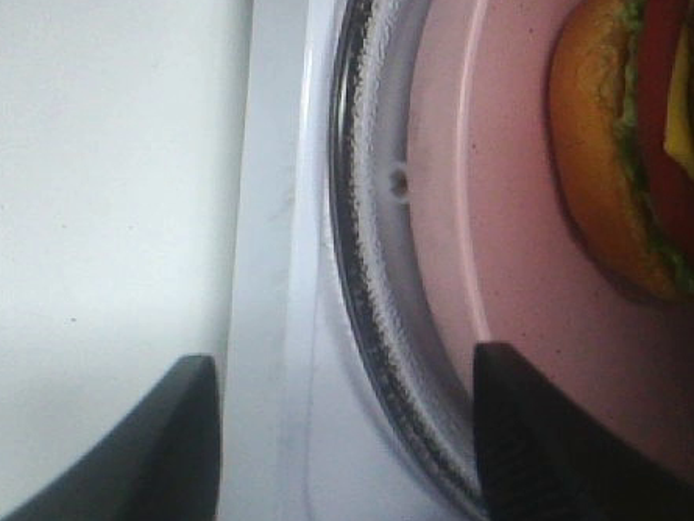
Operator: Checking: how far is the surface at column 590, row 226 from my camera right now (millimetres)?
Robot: 222 mm
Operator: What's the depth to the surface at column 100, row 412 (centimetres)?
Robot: 21.3 cm
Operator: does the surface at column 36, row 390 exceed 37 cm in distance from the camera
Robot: no
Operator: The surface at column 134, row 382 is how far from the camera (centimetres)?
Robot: 21.7 cm
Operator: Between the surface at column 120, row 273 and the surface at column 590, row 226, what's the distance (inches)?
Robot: 5.2 in
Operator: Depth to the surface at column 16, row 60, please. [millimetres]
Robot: 188 mm
